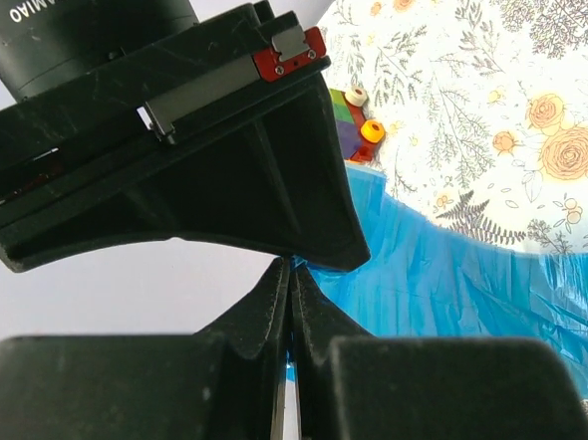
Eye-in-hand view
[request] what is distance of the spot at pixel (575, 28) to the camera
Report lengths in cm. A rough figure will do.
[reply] roughly 29 cm
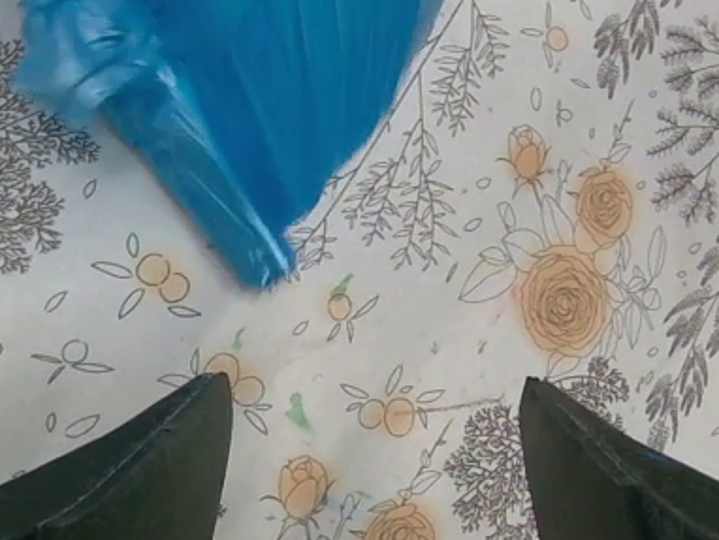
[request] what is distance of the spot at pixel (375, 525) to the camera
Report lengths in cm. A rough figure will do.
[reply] roughly 24 cm
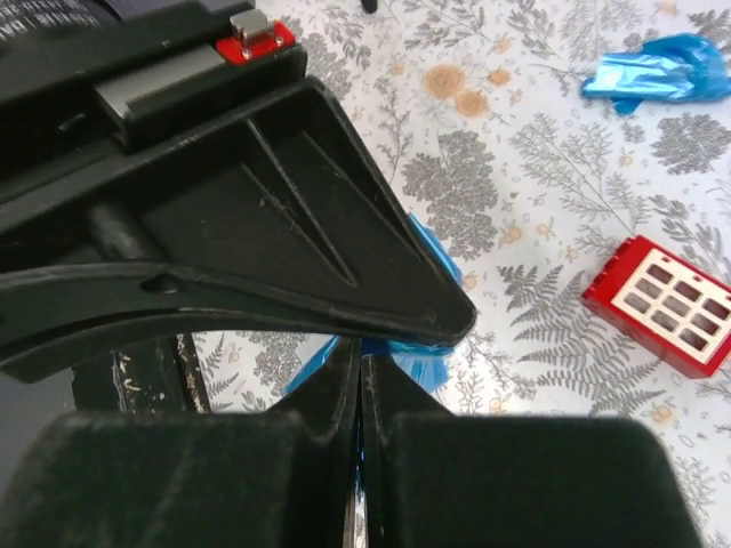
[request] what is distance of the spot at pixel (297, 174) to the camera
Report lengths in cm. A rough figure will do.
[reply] roughly 12 cm
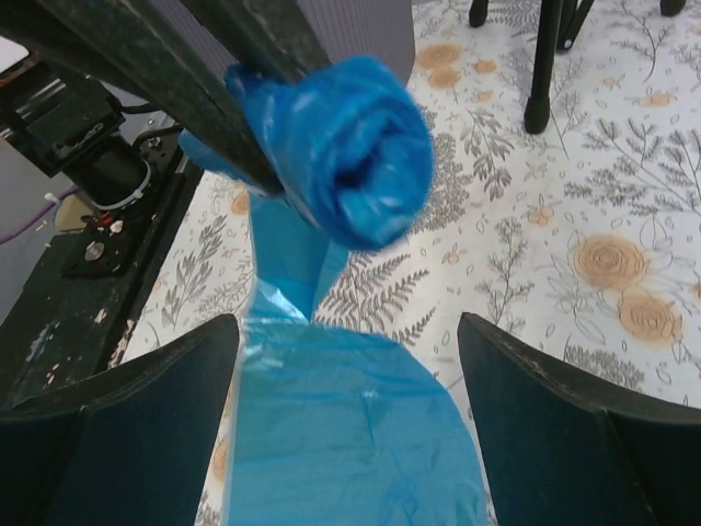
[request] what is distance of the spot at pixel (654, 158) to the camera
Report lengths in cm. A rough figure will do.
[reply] roughly 29 cm
